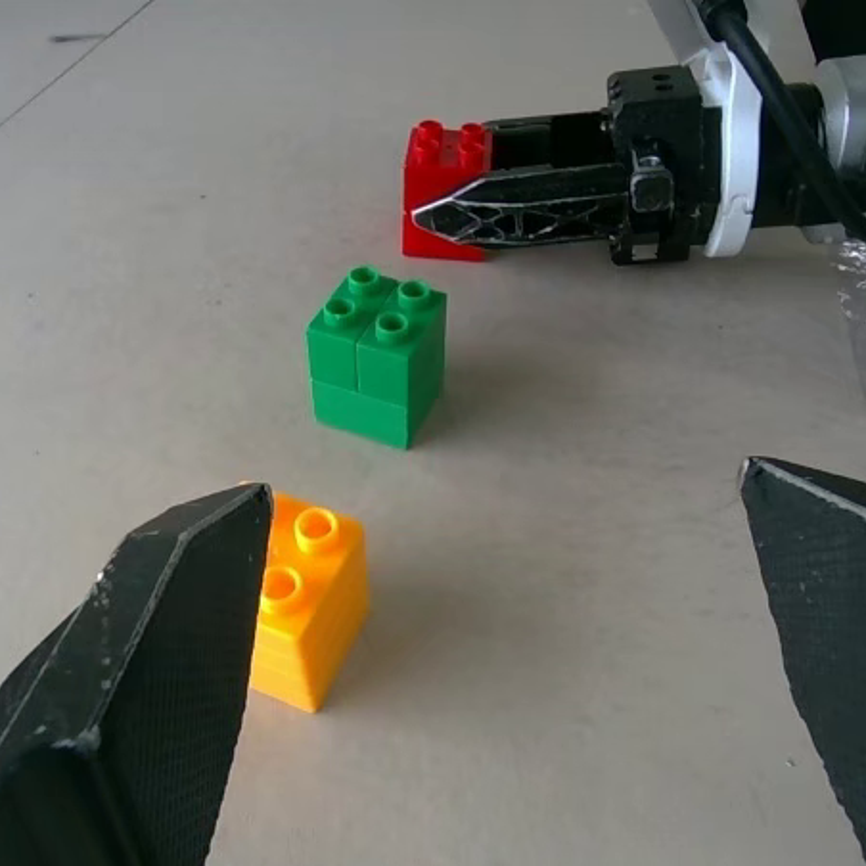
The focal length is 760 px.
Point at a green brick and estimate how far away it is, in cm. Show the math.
Pixel: (334, 334)
Edges: (322, 380), (367, 267)
Size in pixels = √((367 - 322)² + (380 - 267)²) = 122 px
Actual size ≈ 3.6 cm
Depth = focal length × actual size / size in pixels = 760 × 3.6 / 122 = 22.4 cm
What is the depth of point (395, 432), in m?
0.224
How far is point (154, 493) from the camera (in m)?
0.215
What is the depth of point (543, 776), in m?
0.165
